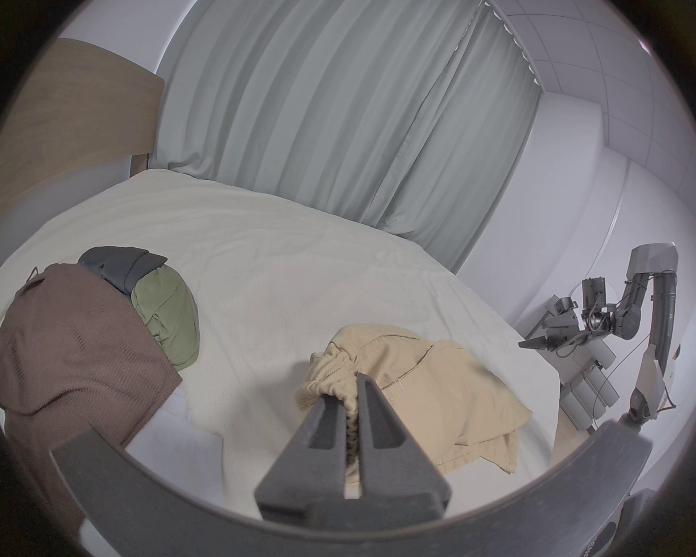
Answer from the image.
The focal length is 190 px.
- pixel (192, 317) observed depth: 197 millimetres.
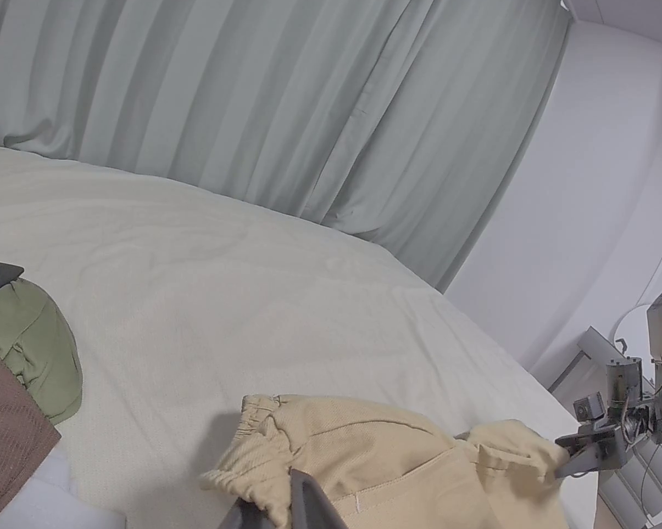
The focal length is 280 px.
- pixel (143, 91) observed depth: 807 millimetres.
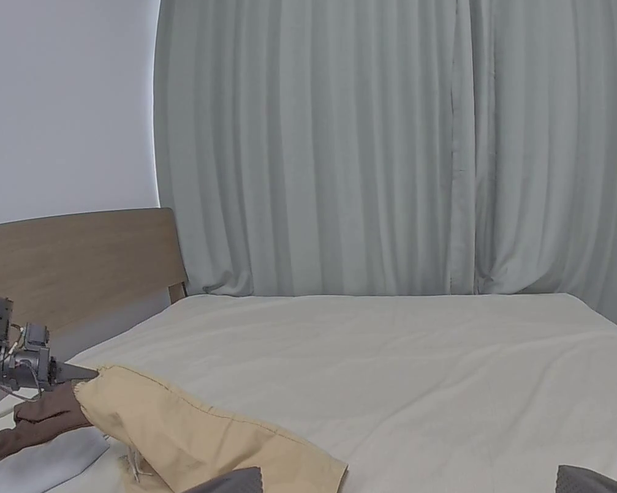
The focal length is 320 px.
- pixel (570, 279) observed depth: 1122 millimetres.
